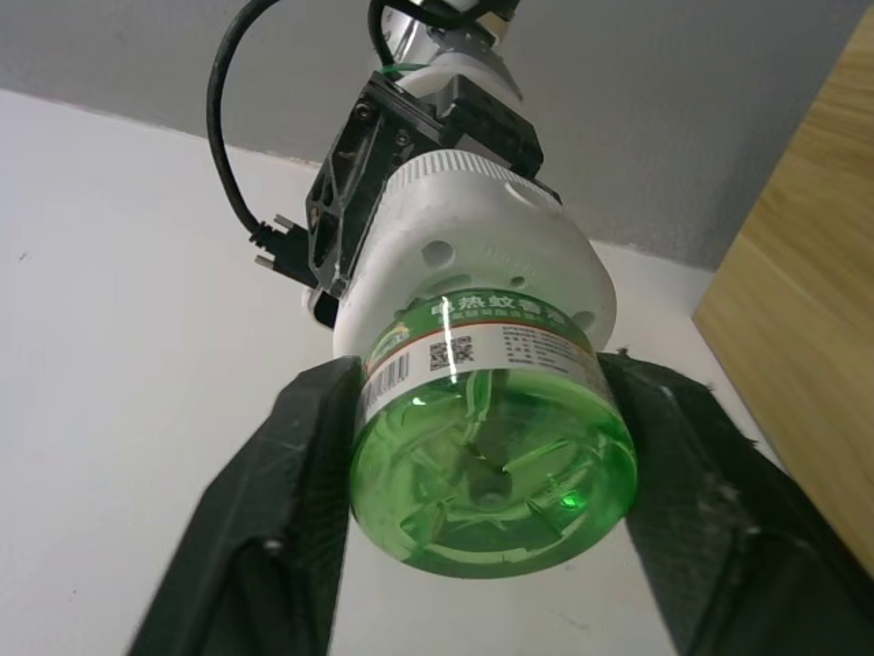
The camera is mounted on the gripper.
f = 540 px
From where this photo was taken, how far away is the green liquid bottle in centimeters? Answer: 7.7
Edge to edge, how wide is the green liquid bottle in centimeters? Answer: 3.7
